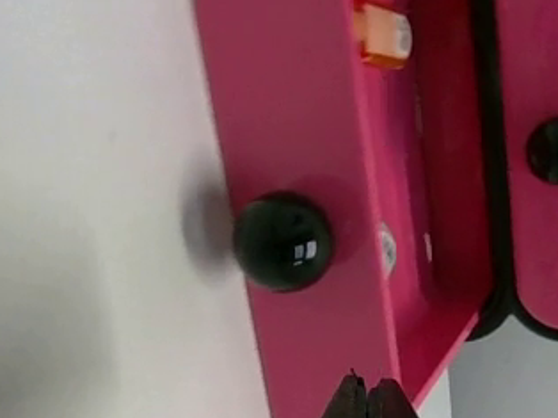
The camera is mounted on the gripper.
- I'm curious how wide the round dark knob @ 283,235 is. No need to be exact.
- 3 centimetres wide.
